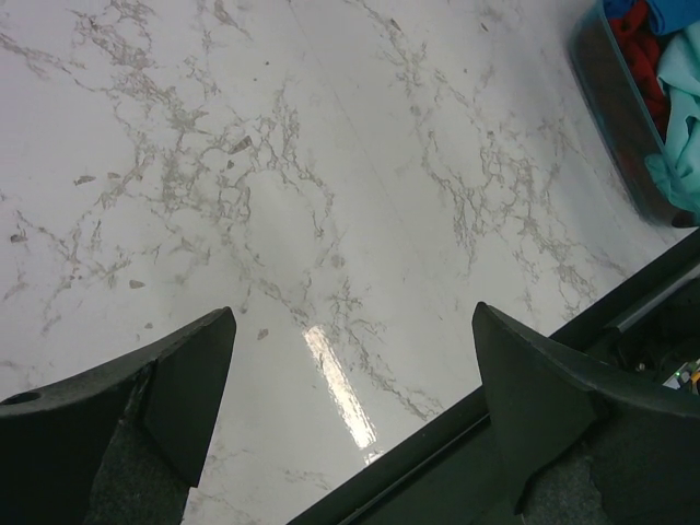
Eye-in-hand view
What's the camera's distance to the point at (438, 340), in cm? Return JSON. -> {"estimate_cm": 40.8}
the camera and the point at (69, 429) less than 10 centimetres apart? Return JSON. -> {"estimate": true}
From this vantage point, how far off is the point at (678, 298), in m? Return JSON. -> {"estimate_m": 0.530}
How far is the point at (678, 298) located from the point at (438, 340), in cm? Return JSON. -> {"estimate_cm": 35.0}
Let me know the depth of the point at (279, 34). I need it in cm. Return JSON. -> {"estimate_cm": 42.1}
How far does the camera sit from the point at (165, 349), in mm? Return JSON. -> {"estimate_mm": 104}
